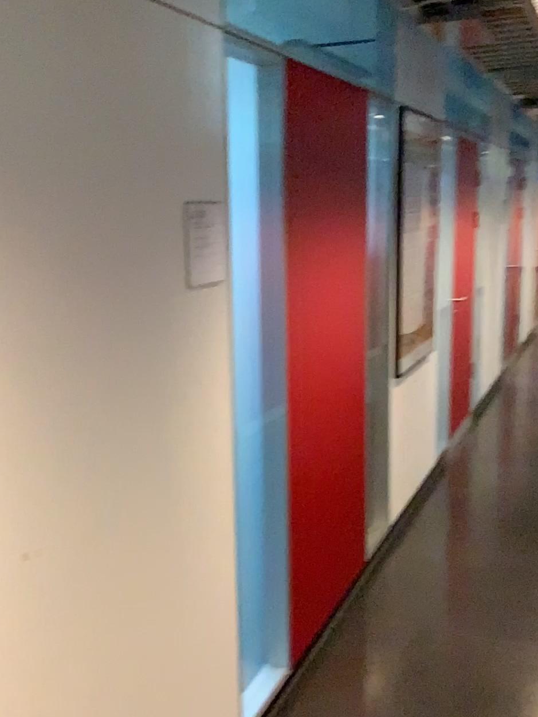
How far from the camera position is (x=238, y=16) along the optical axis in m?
3.33

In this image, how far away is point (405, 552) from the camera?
448 centimetres

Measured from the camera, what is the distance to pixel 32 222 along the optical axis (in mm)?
1645

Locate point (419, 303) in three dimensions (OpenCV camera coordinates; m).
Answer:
(0.79, -0.29, 4.85)

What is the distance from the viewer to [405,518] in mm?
4907

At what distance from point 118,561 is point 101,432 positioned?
1.01 ft

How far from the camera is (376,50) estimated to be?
4.24 metres

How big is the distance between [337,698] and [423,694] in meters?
0.30

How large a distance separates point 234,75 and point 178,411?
966 mm

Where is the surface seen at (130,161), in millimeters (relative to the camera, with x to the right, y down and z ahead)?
(-299, -426, 1975)

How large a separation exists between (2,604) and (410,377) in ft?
11.2

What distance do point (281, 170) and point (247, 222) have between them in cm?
32

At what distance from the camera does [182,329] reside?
7.41 feet

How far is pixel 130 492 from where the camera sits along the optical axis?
6.68ft

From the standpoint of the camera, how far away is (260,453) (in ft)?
9.28

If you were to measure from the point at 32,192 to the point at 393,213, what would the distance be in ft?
9.11

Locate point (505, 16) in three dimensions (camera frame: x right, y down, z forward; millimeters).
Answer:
(805, -1170, 3171)

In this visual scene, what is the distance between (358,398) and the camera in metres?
3.82
